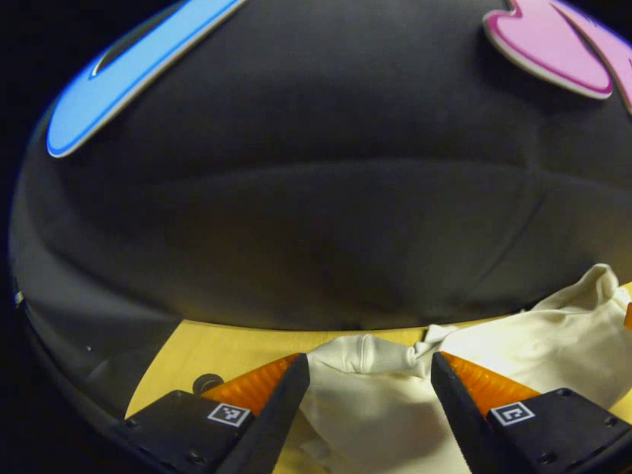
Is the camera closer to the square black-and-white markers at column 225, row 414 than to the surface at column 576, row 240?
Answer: Yes
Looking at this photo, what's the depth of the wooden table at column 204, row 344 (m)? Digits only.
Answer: 0.317
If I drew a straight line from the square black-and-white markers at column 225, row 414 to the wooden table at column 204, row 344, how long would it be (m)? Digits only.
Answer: 0.311
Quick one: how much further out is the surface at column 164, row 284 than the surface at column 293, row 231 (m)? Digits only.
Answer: 0.084
